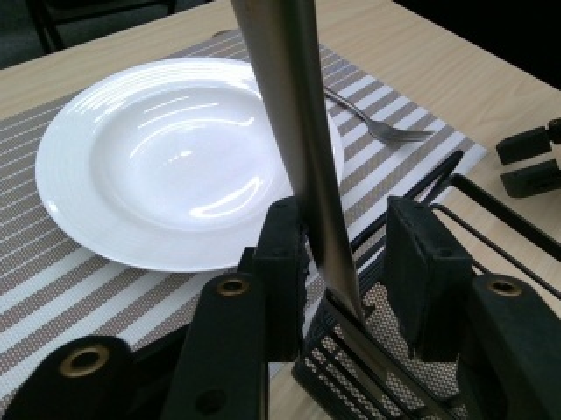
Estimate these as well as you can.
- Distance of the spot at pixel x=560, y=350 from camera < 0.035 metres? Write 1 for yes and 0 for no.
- 0
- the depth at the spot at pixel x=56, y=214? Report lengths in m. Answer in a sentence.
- It's 0.24 metres away.
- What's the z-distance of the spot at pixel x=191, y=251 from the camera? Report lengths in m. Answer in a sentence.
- That's 0.23 metres.
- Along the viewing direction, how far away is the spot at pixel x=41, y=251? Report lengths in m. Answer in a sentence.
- The camera is 0.26 metres from the spot at pixel x=41, y=251.
